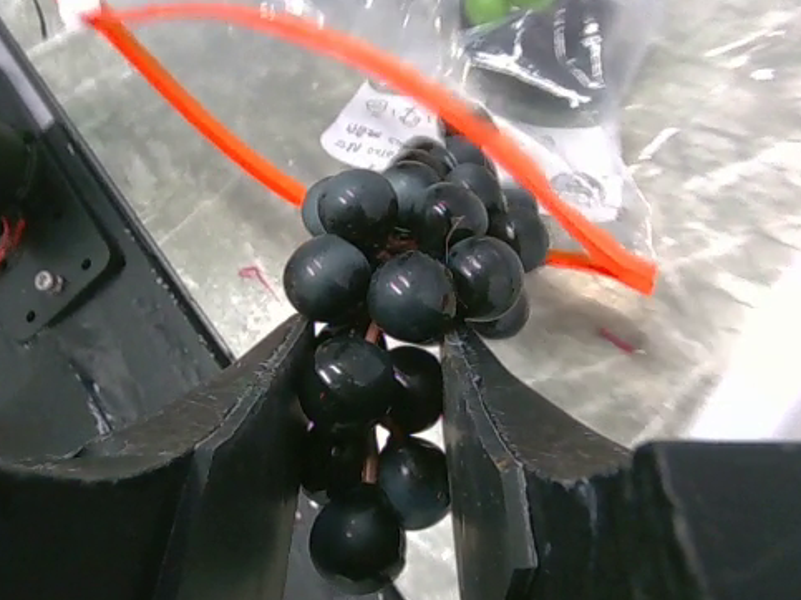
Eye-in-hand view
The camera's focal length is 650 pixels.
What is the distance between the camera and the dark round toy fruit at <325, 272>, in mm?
136 mm

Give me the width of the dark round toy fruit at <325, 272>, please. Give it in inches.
0.7 in

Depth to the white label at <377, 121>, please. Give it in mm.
322 mm

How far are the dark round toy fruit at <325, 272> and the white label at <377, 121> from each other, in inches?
7.8 in

